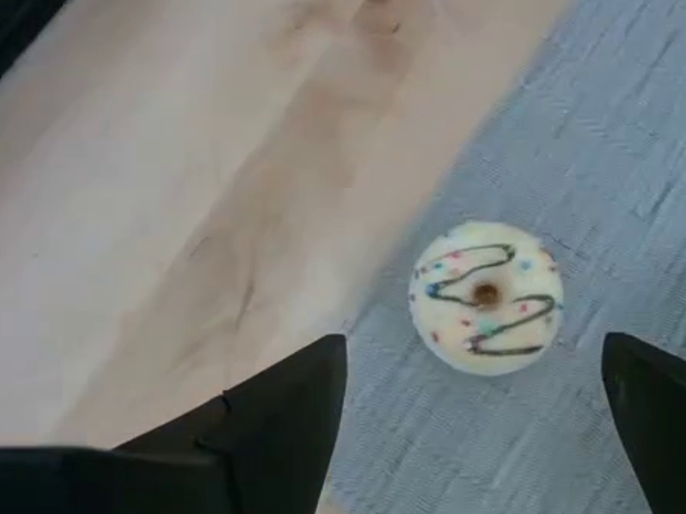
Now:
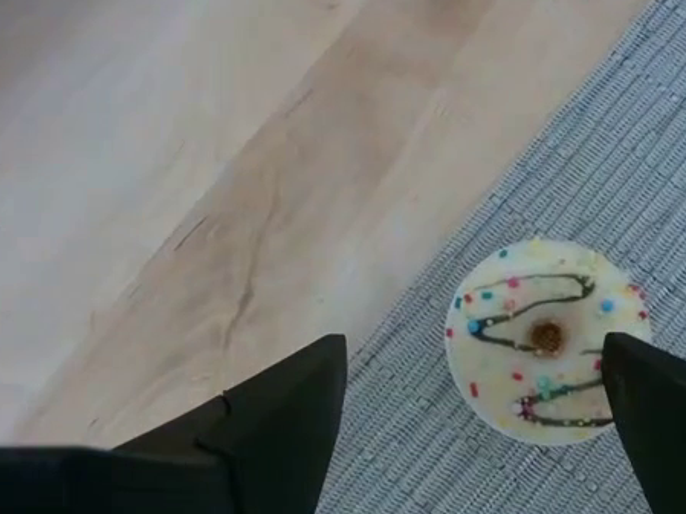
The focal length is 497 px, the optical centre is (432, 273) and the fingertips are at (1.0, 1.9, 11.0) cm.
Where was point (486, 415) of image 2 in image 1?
[446, 355]
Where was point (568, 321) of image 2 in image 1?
[500, 280]
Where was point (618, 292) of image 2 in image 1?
[533, 254]
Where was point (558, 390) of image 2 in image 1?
[497, 329]
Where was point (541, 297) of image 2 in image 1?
[478, 264]
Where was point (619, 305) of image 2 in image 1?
[535, 263]
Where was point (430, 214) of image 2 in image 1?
[388, 213]
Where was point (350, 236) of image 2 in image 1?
[326, 236]
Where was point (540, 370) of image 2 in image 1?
[482, 317]
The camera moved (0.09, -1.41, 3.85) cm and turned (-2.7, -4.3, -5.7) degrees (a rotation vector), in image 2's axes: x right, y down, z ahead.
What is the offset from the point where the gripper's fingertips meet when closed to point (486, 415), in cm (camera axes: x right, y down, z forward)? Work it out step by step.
Same point in image 1: (446, 355)
Lens distortion: small
Without the rotation = (446, 355) rotated by (2.7, 4.3, 5.7) degrees = (476, 334)
Disparity in y = 334 - 415 = -81 px
Pixels from centre = 334 - 273 = 61 px
Depth = (focal length · move down - pixels from centre · move ahead) / disparity = (497 · (-1.41) - 61 · 3.85) / (-81) = (-700.77 - 234.85) / (-81) = -935.62 / (-81) = 11.6 cm
Right of the camera = (x - centre x) · depth / focal length = (486 - 432) · 11.6 / 497 = 1.3 cm
Down from the camera = (y - centre y) · depth / focal length = (415 - 273) · 11.6 / 497 = 3.3 cm
Offset = (right, down, depth) - fingertips = (1.3, 3.3, 11.6) - (1.0, 1.9, 11.0) = (0.3, 1.4, 0.6) cm
If I closed now, would that point be between the fingertips? maybe
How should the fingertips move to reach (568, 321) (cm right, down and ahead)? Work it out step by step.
Same point in image 1: (500, 280)
Lens distortion: small
Without the rotation = (500, 280) rotated by (2.7, 4.3, 5.7) degrees = (539, 265)
Disparity in y = 265 - 321 = -56 px
Pixels from centre = 265 - 273 = -8 px
Depth = (focal length · move down - pixels from centre · move ahead) / disparity = (497 · (-1.41) - (-8) · 3.85) / (-56) = (-700.77 - (-30.8)) / (-56) = -669.97 / (-56) = 12.0 cm
Right of the camera = (x - centre x) · depth / focal length = (568 - 432) · 12.0 / 497 = 3.3 cm
Down from the camera = (y - centre y) · depth / focal length = (321 - 273) · 12.0 / 497 = 1.2 cm
Offset = (right, down, depth) - fingertips = (3.3, 1.2, 12.0) - (1.0, 1.9, 11.0) = (2.3, -0.7, 1.0) cm
If I closed now, would that point be between the fingertips? maybe
